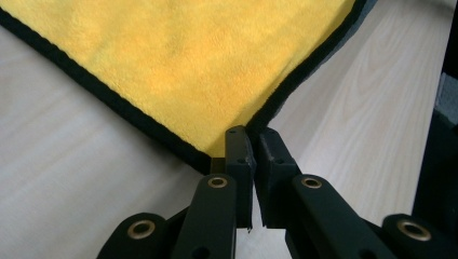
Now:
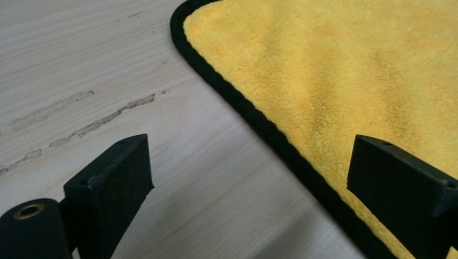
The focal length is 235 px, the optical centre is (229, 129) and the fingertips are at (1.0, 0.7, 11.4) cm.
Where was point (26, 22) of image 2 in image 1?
out of view
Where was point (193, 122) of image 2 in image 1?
[22, 100]
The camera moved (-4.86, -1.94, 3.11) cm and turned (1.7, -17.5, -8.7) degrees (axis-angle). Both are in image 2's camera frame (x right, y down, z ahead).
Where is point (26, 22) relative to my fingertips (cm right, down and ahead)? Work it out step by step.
Same point in image 1: out of view, so can't triangulate
Depth by eye ≈ 17.2 cm
Right of the camera ≈ -15.0 cm
Down from the camera ≈ -8.0 cm
Offset = (right, down, depth) - fingertips = (-15.0, -8.0, 17.2) - (1.0, 0.7, 11.4) = (-16.0, -8.7, 5.8) cm
Between the fingers? no
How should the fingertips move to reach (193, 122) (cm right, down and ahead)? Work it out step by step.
Same point in image 1: (22, 100)
Lens distortion: small
With the camera's turn undone = (22, 100) rotated by (-1.7, 17.5, 8.7) degrees = (130, 91)
Parallax in x = 130 - 193 = -63 px
Pixels from centre = 130 - 229 = -99 px
Depth = (focal length × move right - pixels from centre × move ahead) / parallax = (235 × (-4.86) - (-99) × 3.11) / (-63) = (-1142.1 - (-307.89)) / (-63) = -834.21 / (-63) = 13.2 cm
Right of the camera = (x - centre x) × depth / focal length = (193 - 229) × 13.2 / 235 = -2.0 cm
Down from the camera = (y - centre y) × depth / focal length = (122 - 129) × 13.2 / 235 = -0.4 cm
Offset = (right, down, depth) - fingertips = (-2.0, -0.4, 13.2) - (1.0, 0.7, 11.4) = (-3.0, -1.1, 1.8) cm
Between the fingers? no
